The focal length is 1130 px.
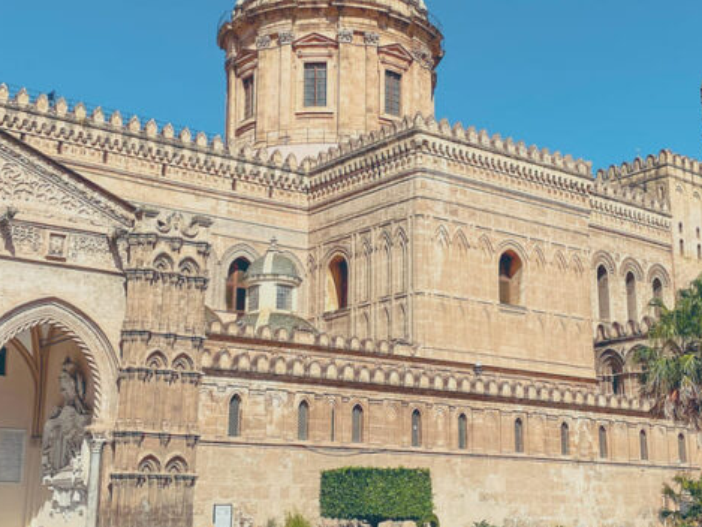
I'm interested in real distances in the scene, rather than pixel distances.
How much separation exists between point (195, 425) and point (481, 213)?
731 inches

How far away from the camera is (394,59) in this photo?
171 ft

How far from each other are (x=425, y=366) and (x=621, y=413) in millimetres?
8833

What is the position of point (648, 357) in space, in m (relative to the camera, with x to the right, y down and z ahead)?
(7.90, 2.48, 29.71)

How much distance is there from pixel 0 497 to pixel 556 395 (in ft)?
62.4

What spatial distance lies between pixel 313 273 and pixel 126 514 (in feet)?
67.4

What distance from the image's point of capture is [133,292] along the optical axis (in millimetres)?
30258

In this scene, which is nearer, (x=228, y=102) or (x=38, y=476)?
(x=38, y=476)

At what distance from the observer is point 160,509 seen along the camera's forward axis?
29414 millimetres

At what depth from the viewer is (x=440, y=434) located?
37.3 metres

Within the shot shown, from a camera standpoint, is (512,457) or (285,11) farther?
(285,11)

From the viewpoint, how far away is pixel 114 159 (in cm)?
4326

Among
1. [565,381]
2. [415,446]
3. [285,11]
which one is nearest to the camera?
[415,446]

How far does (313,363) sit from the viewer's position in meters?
34.7

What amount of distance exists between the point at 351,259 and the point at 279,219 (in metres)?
3.79

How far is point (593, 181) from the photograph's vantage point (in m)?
50.1

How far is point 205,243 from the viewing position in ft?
101

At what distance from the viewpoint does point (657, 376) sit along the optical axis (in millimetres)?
28472

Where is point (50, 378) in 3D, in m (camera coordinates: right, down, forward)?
(-8.62, 3.28, 33.40)

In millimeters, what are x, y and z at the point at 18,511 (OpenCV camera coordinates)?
(-9367, 6995, 33034)

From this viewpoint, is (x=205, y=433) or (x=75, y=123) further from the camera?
(x=75, y=123)

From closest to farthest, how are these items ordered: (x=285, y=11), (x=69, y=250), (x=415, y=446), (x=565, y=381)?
(x=69, y=250), (x=415, y=446), (x=565, y=381), (x=285, y=11)

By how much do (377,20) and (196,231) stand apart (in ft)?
76.3
